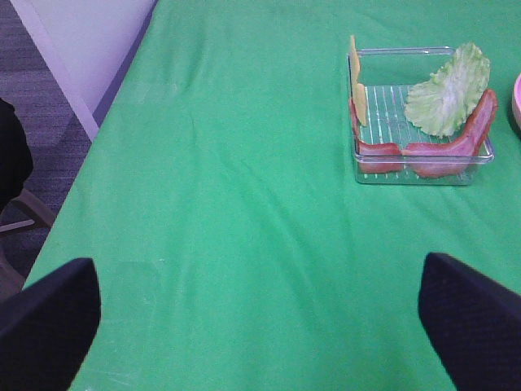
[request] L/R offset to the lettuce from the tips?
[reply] Right: 22.0 cm
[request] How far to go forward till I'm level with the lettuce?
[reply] 37.4 cm
